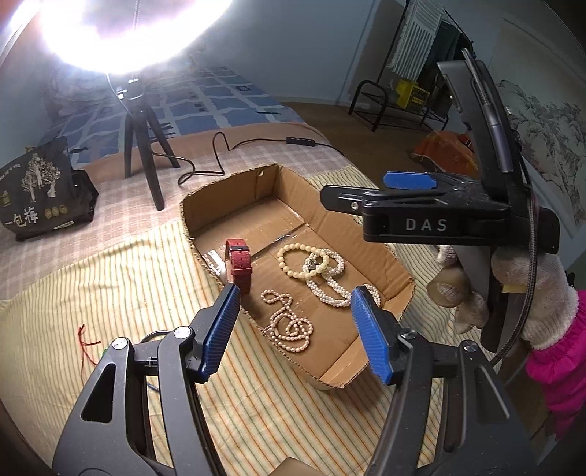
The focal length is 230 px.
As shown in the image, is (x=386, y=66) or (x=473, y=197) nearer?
(x=473, y=197)

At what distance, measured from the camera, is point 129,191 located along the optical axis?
0.317 meters

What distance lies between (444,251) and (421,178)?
8.7cm

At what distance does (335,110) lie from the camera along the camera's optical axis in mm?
1830

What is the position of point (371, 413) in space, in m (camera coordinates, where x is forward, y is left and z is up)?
(0.185, -0.089, -0.210)

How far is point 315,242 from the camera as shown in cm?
32.5

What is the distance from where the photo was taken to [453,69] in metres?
0.078

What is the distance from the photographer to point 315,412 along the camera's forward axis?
181 mm

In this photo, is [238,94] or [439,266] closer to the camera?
[439,266]

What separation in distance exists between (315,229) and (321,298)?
0.112m

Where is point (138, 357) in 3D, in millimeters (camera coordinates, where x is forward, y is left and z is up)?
(61, 59, -48)

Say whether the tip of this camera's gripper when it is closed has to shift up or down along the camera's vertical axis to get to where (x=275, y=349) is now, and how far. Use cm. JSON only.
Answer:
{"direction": "down", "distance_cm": 6.4}

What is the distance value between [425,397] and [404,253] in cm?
34.8

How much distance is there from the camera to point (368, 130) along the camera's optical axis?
5.442 ft

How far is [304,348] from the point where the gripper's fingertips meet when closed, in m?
0.129

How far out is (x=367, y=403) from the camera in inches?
7.60

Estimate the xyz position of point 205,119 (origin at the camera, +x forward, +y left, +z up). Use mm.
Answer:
(563, 254, 324)

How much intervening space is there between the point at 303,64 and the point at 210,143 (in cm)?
158.6

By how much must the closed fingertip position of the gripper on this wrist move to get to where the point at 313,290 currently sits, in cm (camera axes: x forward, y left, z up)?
(13.7, -2.5, -3.7)

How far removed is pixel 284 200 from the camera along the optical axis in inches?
14.09

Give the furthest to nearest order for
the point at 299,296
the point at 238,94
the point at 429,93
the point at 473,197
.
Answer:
the point at 429,93 > the point at 238,94 > the point at 299,296 > the point at 473,197

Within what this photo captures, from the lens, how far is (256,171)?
31.4 cm

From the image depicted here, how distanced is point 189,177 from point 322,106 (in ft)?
6.105

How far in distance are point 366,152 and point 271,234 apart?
1288 millimetres

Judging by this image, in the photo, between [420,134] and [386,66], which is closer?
[386,66]

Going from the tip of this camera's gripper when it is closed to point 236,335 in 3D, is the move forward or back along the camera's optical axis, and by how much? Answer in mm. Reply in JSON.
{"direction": "forward", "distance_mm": 90}

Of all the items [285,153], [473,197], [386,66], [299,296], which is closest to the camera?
[473,197]
